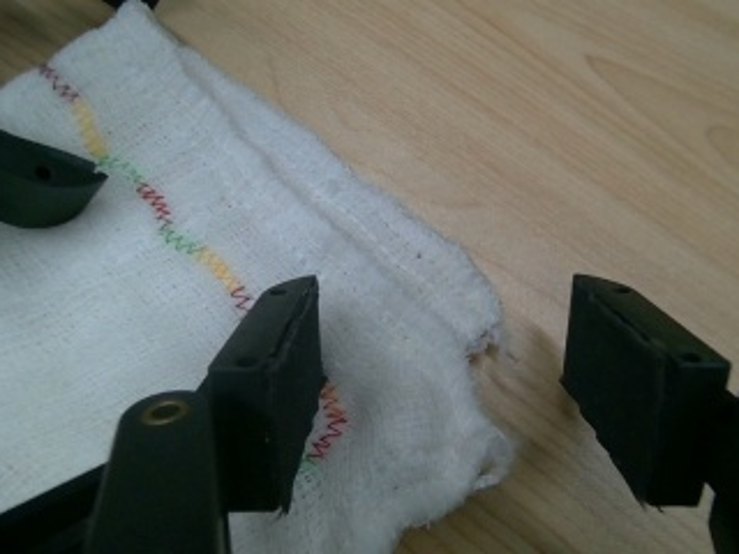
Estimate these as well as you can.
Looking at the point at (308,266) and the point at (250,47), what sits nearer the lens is the point at (308,266).
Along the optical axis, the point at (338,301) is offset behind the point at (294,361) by 2.3 cm.
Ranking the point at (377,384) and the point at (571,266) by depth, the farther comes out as the point at (571,266).
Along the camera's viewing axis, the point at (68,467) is 8.6 cm out.
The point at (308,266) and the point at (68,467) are 5.3 cm apart.
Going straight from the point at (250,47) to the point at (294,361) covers 11.7 cm.
